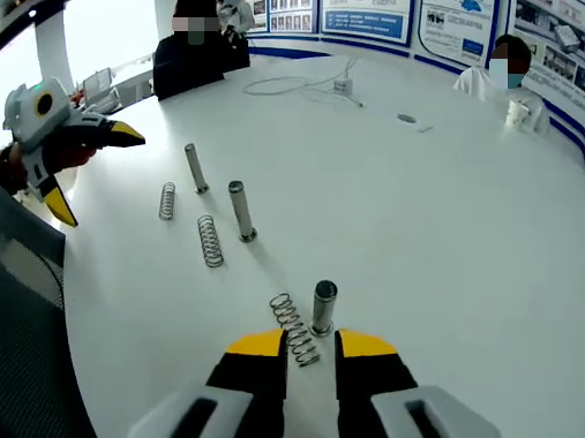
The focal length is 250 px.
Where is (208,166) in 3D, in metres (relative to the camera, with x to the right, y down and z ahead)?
(-0.111, -0.068, 0.301)

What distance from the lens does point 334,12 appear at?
1947 millimetres

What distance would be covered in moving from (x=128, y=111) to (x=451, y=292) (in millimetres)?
867

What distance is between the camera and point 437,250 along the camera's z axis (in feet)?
0.628

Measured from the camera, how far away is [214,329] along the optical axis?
15.5 cm

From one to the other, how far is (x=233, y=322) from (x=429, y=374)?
0.142 m

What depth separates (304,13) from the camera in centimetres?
226.5

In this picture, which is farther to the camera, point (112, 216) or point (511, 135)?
point (511, 135)

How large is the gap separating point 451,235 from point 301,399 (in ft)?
0.648

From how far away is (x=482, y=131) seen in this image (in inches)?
15.62

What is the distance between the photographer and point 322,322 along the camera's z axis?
0.136 metres

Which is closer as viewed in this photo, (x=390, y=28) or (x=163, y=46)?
(x=163, y=46)

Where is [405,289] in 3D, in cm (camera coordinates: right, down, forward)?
(8.7, 5.6, 16.9)

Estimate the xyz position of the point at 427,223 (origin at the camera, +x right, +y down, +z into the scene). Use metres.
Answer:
(0.134, 0.004, 0.216)

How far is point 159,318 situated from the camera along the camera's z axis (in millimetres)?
159

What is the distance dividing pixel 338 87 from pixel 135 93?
80.44 inches

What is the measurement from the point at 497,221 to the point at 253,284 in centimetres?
27.6

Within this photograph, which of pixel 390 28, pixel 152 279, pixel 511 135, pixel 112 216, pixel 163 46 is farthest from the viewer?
pixel 390 28

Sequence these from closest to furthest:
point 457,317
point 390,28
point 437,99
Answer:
point 457,317
point 437,99
point 390,28

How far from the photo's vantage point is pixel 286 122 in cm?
38.4

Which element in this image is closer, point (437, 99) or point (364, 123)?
point (364, 123)

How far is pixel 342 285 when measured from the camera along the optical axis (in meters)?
0.177

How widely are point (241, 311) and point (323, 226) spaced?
0.104 m
